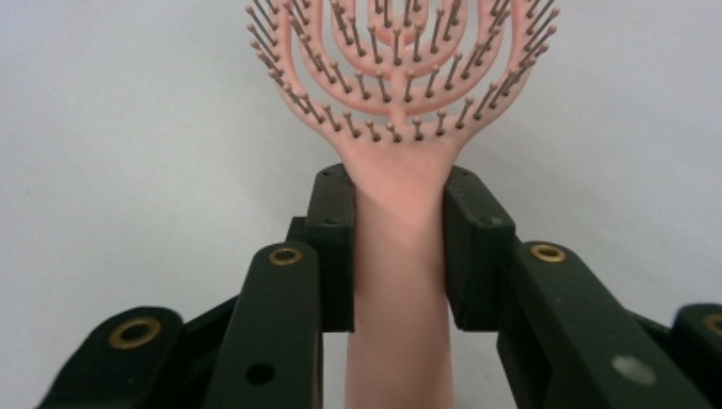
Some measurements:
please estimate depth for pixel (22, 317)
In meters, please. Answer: 0.163 m
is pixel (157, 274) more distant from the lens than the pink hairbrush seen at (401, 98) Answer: Yes
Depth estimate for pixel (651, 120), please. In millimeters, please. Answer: 163 mm
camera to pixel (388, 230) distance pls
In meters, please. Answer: 0.091 m
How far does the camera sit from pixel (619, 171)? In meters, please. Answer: 0.156 m
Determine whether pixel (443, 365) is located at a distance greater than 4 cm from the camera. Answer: Yes
